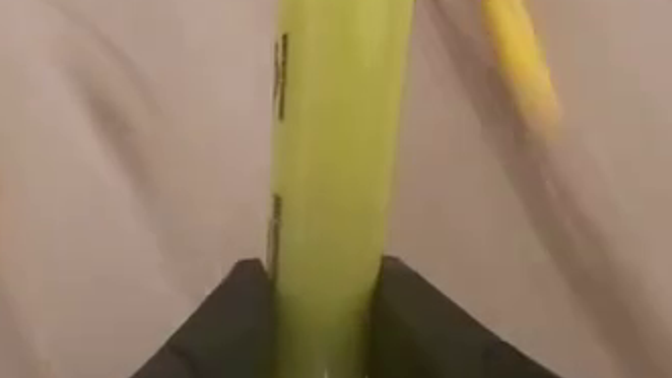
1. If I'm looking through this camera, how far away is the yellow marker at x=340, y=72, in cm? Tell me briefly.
Along the camera's viewing axis, the yellow marker at x=340, y=72 is 8.4 cm out.
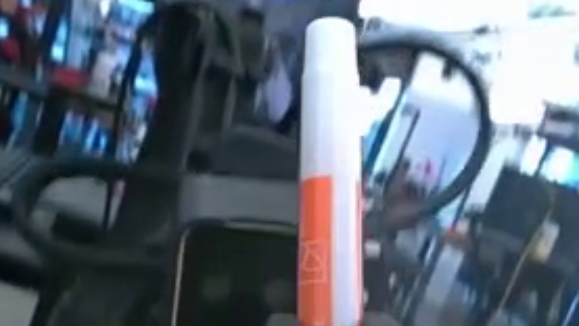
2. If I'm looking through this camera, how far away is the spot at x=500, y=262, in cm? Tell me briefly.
Along the camera's viewing axis, the spot at x=500, y=262 is 465.6 cm out.
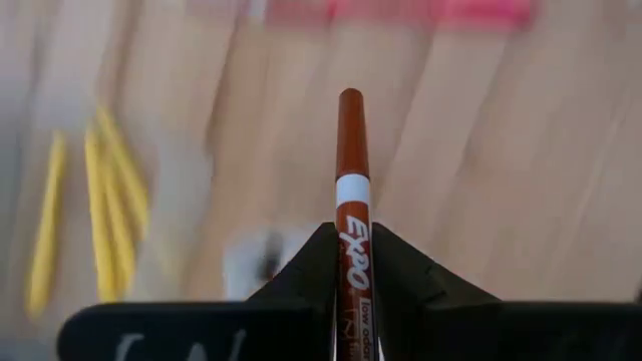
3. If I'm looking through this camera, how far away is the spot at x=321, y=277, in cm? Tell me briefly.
Along the camera's viewing axis, the spot at x=321, y=277 is 6.8 cm out.
